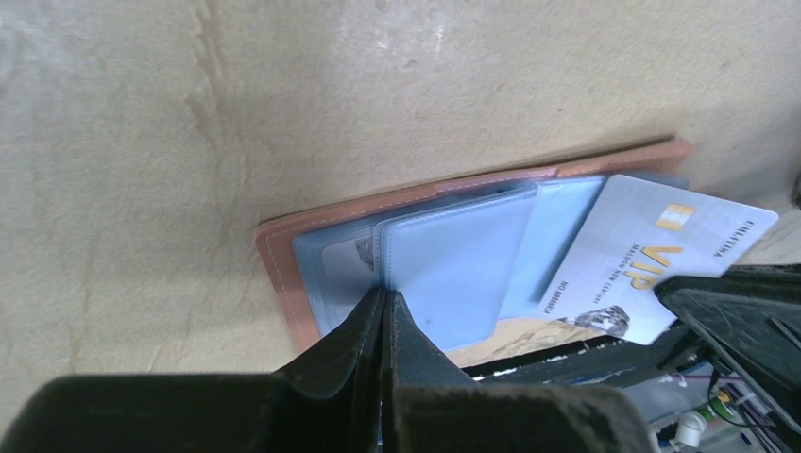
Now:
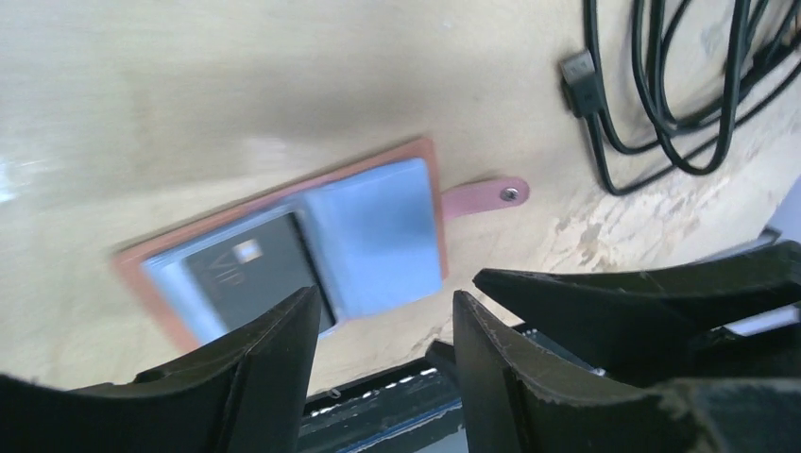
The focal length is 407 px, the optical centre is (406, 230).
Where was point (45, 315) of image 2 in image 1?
[58, 308]
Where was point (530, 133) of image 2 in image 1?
[760, 124]
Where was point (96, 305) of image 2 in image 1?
[127, 300]
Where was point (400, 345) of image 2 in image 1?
[483, 349]
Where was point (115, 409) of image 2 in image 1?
on the gripper
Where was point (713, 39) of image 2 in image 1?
out of view
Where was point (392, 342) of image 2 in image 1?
[475, 345]
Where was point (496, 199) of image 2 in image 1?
hidden
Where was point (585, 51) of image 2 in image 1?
out of view
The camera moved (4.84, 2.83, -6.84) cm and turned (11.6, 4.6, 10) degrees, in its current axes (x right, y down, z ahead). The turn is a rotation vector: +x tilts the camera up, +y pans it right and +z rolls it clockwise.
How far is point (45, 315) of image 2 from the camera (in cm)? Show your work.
In image 1: (58, 308)
Lens distortion: small
With the camera's turn undone = (58, 308) rotated by (-11.6, -4.6, -10) degrees = (-6, 483)
Shift in y = 483 - 315 = 168 px
Pixels from centre = 483 - 230 = 253 px
Depth = (focal length * move down - pixels from centre * move ahead) / shift = (407 * 2.83 - 253 * (-6.84)) / 168 = (1151.81 - (-1730.52)) / 168 = 2882.33 / 168 = 17.2 cm
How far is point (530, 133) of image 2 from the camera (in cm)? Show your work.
In image 1: (760, 124)
Lens distortion: small
With the camera's turn undone = (760, 124) rotated by (-11.6, -4.6, -10) degrees = (679, 161)
Shift in x = 679 - 530 = 149 px
Pixels from centre = 679 - 406 = 273 px
Depth = (focal length * move right - pixels from centre * move ahead) / shift = (407 * 4.84 - 273 * (-6.84)) / 149 = (1969.88 - (-1867.32)) / 149 = 3837.2 / 149 = 25.8 cm
